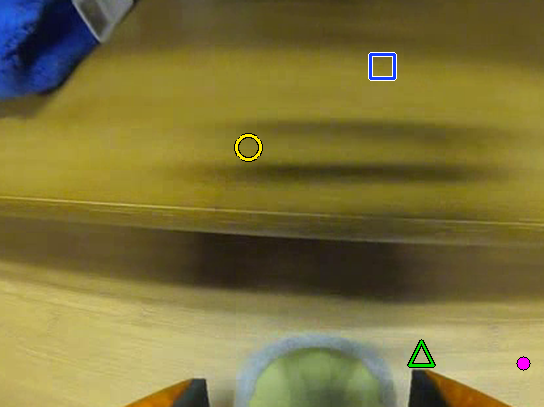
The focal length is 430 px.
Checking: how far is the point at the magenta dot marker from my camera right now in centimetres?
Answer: 19 cm.
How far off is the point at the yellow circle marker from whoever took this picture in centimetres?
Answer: 14 cm.
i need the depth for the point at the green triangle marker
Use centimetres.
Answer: 20 cm.
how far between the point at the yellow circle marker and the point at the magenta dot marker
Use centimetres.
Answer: 20 cm.
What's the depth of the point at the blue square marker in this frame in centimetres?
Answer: 16 cm.
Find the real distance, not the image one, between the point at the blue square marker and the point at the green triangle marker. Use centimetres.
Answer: 16 cm.
